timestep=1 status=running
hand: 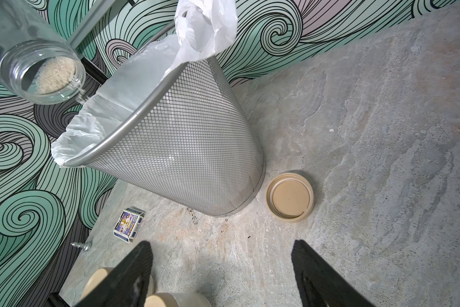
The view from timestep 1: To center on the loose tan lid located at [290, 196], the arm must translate right.
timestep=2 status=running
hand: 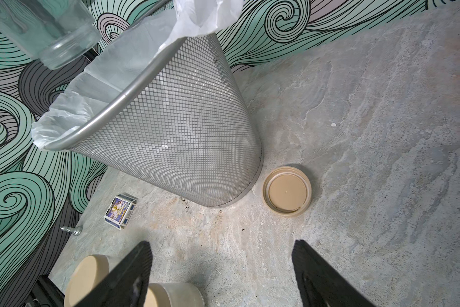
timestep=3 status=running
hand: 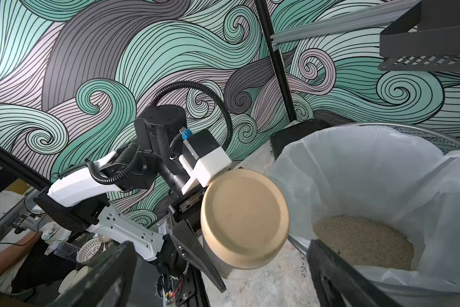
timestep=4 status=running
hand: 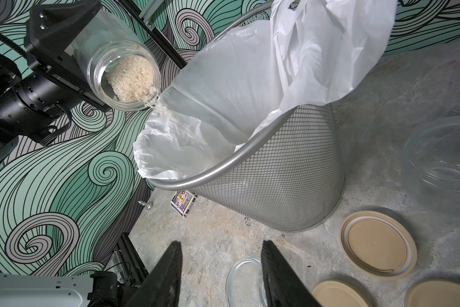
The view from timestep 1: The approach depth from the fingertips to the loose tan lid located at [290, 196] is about 0.192 m.
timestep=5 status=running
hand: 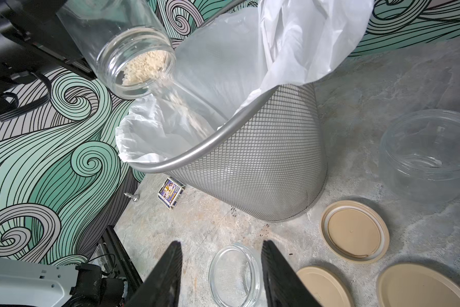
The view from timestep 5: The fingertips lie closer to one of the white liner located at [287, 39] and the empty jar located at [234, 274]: the white liner.
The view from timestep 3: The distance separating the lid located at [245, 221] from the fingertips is 0.055 m.
